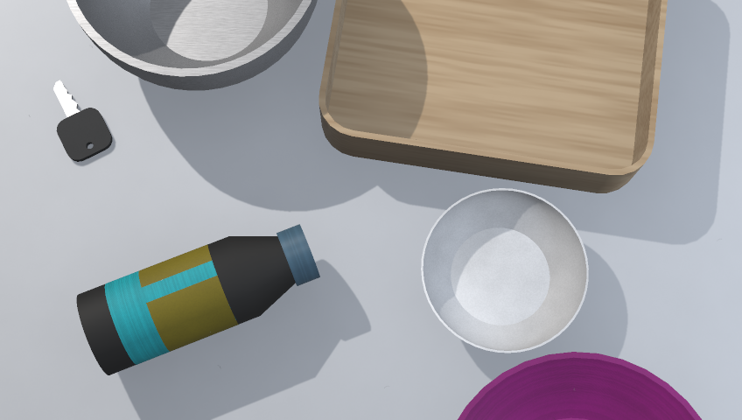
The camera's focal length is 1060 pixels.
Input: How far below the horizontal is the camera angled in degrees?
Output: 76°
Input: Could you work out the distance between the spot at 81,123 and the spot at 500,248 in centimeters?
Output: 24.3 centimetres
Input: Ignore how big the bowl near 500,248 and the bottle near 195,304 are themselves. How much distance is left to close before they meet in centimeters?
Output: 5.3 centimetres
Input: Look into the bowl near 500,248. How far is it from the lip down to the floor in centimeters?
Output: 1.9 centimetres
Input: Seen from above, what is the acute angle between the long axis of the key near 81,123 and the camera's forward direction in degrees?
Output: 29°
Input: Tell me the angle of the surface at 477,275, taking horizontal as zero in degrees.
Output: 0°
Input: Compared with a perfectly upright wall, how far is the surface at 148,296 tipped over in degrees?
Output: 81°
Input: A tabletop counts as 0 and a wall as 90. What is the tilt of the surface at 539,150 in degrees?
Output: 0°
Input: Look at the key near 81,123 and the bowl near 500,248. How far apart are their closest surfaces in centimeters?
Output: 18.6 centimetres
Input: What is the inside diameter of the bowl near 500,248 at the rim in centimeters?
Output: 8.5 centimetres
